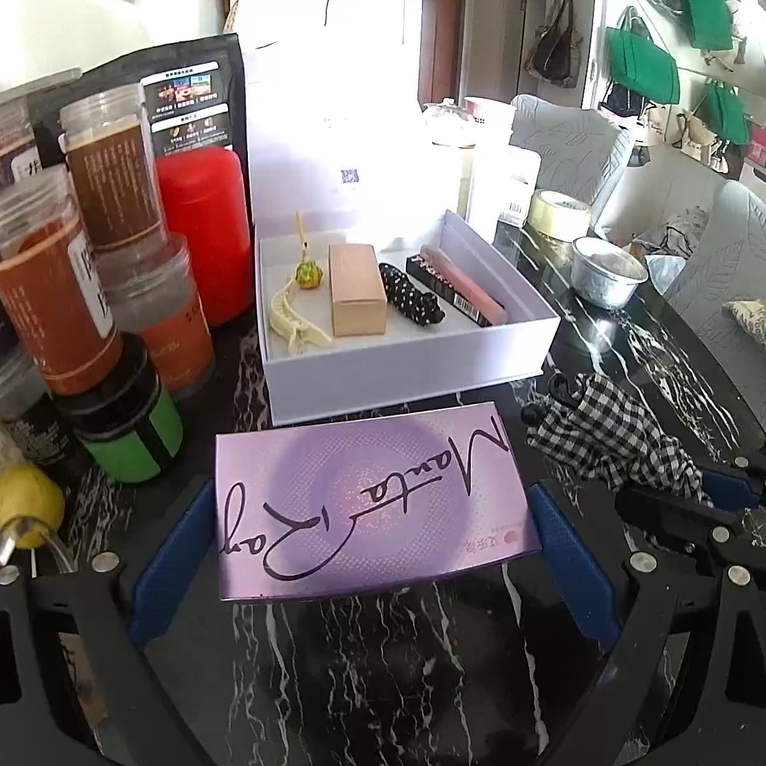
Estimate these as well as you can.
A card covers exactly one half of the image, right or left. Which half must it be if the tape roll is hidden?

Right

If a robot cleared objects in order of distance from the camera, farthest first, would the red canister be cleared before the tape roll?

No

